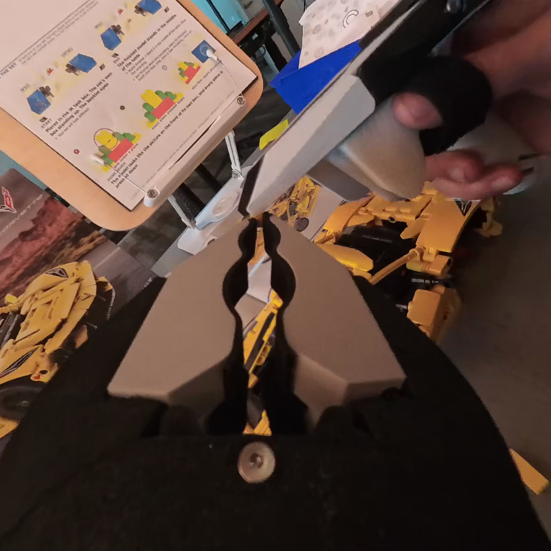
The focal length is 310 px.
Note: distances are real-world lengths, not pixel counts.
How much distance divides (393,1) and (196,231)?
0.48 metres

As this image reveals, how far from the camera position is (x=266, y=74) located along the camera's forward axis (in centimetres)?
400.9

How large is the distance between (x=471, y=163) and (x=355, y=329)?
0.419 feet

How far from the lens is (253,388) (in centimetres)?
22.2

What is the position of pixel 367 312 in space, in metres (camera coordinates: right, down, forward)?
(0.024, 0.009, 0.085)

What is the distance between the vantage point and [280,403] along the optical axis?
0.20 meters

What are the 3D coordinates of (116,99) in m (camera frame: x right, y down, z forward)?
(-0.220, -0.244, 0.396)

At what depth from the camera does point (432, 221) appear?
0.22m

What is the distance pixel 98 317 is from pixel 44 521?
44.0 centimetres

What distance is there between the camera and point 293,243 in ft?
0.36

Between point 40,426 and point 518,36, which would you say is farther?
point 518,36

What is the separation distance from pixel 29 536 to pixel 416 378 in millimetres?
70

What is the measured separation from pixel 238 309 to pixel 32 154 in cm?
33.0

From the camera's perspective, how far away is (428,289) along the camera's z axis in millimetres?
204

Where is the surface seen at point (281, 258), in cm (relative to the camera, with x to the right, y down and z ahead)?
(0.2, -0.7, 10.5)

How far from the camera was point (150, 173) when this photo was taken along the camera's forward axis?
0.41 m

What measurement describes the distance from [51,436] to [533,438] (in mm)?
206

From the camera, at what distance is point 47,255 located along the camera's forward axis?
0.38 metres

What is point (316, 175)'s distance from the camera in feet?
0.55

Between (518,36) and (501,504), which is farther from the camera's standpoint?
(518,36)
